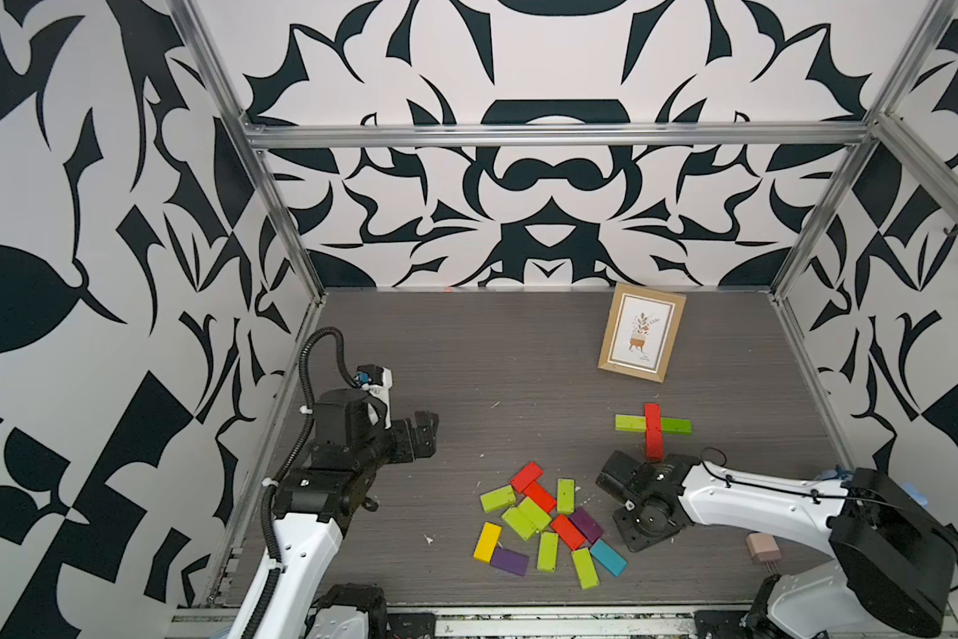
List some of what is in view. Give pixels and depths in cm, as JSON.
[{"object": "dark green block", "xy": [673, 425], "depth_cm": 98.1}, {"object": "lime block upright", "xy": [565, 484], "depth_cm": 90.3}, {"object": "red block top of pile", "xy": [532, 472], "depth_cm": 92.7}, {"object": "red block pile", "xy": [535, 492], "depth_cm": 91.5}, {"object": "red block pile", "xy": [561, 524], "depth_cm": 86.1}, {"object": "wooden picture frame", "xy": [640, 335], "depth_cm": 103.9}]
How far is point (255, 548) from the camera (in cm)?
85.2
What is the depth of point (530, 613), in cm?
78.2
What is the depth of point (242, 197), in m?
0.996
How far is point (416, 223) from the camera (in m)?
1.125
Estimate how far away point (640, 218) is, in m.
1.121
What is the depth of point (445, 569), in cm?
82.8
